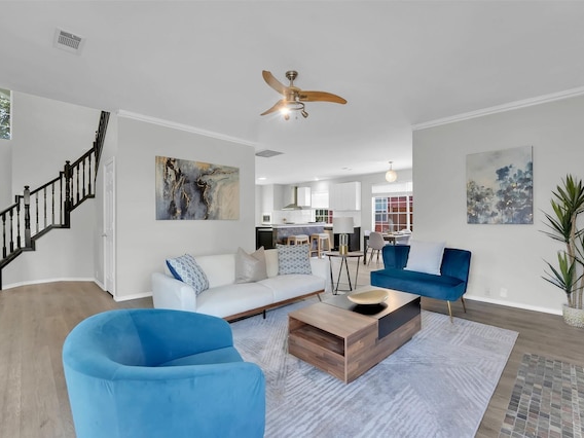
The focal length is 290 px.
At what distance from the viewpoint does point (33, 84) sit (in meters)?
3.37

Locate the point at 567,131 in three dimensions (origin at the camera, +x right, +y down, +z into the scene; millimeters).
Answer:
(3265, -1043, 3335)

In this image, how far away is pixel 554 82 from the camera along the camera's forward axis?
309cm

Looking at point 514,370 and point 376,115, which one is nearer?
point 514,370

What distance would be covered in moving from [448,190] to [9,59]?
17.5 feet

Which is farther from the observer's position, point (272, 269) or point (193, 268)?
point (272, 269)

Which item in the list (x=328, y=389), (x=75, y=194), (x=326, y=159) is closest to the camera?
(x=328, y=389)

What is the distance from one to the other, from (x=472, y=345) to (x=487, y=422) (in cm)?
107

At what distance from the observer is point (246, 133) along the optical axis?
5106 millimetres

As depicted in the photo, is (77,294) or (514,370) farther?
(77,294)

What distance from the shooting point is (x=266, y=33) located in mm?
2364

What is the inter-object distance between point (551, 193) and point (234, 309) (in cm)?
396

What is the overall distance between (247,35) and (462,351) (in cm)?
326

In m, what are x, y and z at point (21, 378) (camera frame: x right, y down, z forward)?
(-2.02, 1.20, 2.26)

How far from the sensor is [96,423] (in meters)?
1.00

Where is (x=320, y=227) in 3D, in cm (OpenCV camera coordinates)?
(88, 27, 896)

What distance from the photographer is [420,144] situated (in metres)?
4.59

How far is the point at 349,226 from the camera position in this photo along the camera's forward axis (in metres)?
4.53

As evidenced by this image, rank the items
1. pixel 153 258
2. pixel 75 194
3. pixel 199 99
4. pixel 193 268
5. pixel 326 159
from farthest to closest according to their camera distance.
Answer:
pixel 326 159 > pixel 75 194 > pixel 153 258 > pixel 199 99 > pixel 193 268

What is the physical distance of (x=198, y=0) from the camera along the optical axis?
80.4 inches

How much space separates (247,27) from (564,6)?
232 cm

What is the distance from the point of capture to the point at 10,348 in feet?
9.10

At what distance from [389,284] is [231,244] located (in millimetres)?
2909
